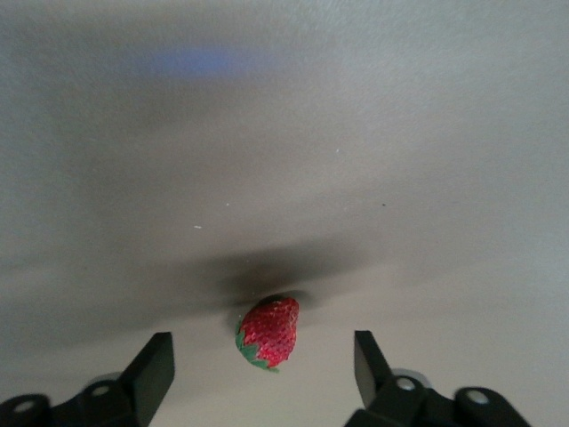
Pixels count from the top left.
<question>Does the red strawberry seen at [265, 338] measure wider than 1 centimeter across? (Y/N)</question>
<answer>Y</answer>
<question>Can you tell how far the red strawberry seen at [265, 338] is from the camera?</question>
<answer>Maybe 6.6 inches.</answer>
